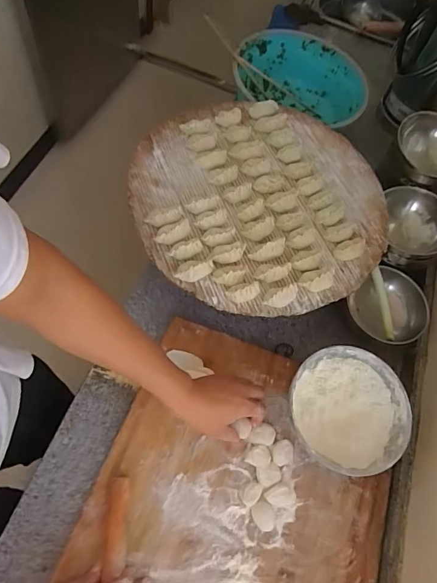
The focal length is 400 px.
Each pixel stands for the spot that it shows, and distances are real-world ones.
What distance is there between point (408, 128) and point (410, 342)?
1.266 feet

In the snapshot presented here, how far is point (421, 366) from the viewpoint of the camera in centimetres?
64.2

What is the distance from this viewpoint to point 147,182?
65.0 centimetres

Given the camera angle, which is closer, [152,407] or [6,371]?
[6,371]

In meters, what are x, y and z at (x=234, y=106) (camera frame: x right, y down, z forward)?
(0.029, -0.327, 0.719)

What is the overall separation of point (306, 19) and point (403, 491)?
110.3cm

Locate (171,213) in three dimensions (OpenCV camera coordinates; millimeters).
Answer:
(-69, -114, 599)

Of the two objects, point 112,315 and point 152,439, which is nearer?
point 112,315

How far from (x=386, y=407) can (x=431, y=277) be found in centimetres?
28.9

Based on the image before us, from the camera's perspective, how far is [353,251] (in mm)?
605

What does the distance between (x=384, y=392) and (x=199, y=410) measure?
279 millimetres

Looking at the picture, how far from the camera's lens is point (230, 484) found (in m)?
0.550

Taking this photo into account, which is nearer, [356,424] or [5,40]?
[356,424]

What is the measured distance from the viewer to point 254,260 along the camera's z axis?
601 mm

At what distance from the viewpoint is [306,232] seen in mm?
604

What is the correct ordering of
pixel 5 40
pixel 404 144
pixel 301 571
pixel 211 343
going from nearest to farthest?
pixel 301 571
pixel 211 343
pixel 404 144
pixel 5 40

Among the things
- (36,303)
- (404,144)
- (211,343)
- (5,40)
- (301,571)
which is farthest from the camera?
(5,40)

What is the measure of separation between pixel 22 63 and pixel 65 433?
1358mm

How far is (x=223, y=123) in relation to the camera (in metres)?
0.714

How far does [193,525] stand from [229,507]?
53 mm

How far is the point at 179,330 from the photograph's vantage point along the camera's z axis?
2.115 feet

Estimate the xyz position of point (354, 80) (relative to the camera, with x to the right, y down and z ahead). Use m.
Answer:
(0.295, -0.457, 0.866)

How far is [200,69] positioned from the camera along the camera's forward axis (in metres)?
2.089
